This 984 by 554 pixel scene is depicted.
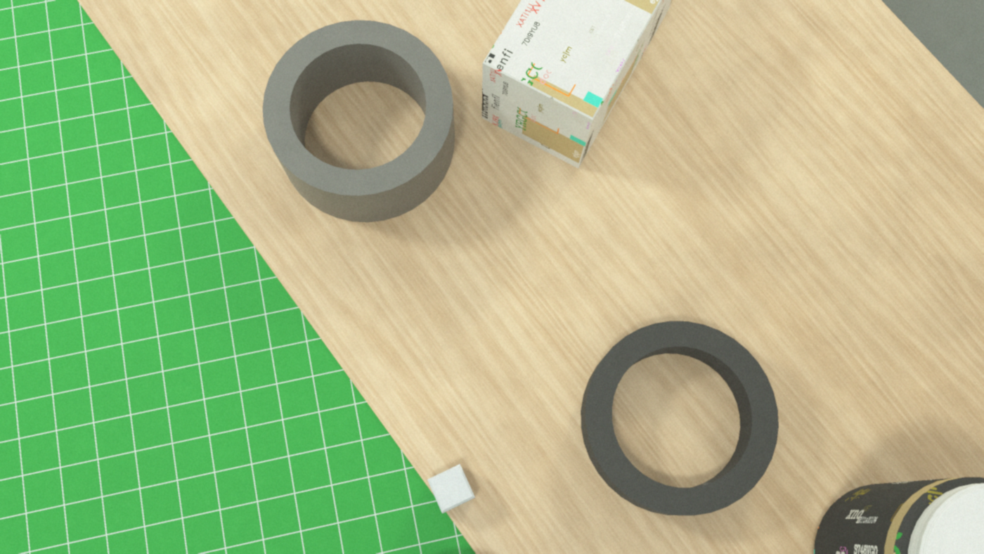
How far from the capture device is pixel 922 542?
1.291 feet

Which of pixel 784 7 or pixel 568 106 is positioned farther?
pixel 784 7

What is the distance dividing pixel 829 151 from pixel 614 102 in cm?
13.5

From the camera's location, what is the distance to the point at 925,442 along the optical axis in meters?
0.53

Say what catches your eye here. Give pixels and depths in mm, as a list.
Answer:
- cube (451, 488): 497 mm

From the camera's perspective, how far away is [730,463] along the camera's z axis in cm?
51.3

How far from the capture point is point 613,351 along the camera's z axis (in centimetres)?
51.2

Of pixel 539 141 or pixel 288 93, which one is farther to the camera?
pixel 539 141

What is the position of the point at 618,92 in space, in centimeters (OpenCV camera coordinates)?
(7.5, -10.9, 55.2)

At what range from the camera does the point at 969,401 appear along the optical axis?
53.3 cm

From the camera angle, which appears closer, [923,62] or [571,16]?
[571,16]

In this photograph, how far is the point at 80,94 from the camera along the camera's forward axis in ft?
1.87

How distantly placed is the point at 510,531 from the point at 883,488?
195mm

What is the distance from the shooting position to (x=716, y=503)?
493 mm

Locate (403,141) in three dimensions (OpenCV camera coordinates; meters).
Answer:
(-0.054, -0.082, 0.565)

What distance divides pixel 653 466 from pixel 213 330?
0.859ft

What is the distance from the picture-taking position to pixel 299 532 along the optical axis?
50.9cm

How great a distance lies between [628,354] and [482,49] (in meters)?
0.21
